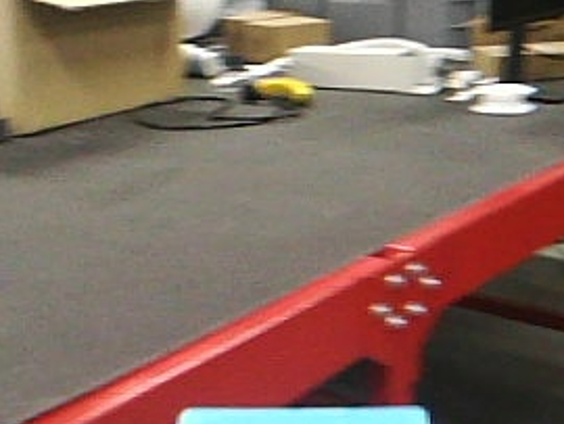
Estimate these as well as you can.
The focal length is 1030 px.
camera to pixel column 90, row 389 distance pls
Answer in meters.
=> 0.84 m
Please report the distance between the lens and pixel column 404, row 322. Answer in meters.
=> 1.14 m
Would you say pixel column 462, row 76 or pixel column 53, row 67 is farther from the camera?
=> pixel column 462, row 76
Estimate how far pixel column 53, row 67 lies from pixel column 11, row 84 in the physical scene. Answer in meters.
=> 0.09 m
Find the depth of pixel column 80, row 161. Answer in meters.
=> 1.58 m
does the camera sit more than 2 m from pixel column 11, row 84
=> no
